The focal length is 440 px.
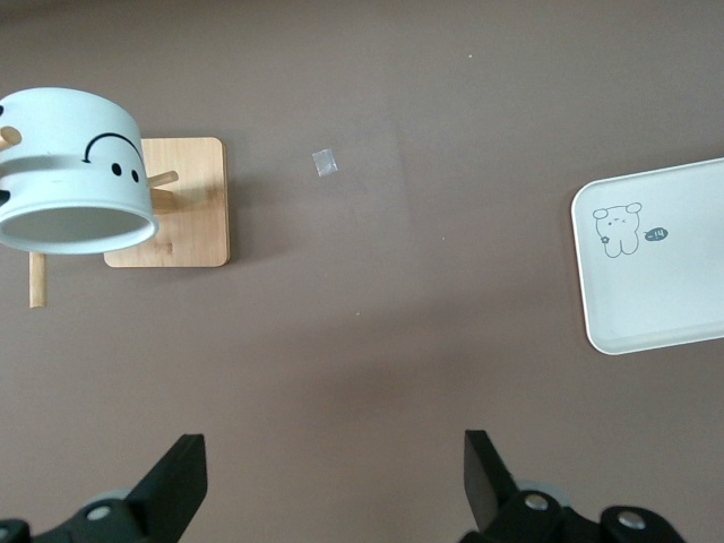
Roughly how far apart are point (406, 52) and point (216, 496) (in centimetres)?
62.8

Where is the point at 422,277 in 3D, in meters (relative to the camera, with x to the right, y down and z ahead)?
(0.072, 0.002, 0.554)

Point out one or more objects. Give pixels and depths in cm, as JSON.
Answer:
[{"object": "small pale scrap", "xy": [325, 163], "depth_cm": 54.3}, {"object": "cup", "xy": [74, 170], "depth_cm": 26.8}]

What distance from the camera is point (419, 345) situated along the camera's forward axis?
563 millimetres

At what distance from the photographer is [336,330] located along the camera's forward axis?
0.565 m

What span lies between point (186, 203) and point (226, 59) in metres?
0.183

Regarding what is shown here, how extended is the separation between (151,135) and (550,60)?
498 millimetres

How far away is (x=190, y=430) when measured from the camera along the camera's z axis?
586 mm

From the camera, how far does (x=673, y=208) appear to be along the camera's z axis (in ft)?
1.750

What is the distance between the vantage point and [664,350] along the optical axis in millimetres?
554

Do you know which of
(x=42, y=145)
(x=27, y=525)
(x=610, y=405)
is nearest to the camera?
(x=27, y=525)

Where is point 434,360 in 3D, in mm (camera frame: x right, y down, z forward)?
(89, 108, 565)

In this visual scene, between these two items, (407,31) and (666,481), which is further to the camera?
(666,481)

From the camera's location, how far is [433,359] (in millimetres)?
565

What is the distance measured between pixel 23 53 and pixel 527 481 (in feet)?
2.768

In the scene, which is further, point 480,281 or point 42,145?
point 480,281

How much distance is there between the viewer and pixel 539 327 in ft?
1.825

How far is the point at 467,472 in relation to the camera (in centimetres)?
14.1
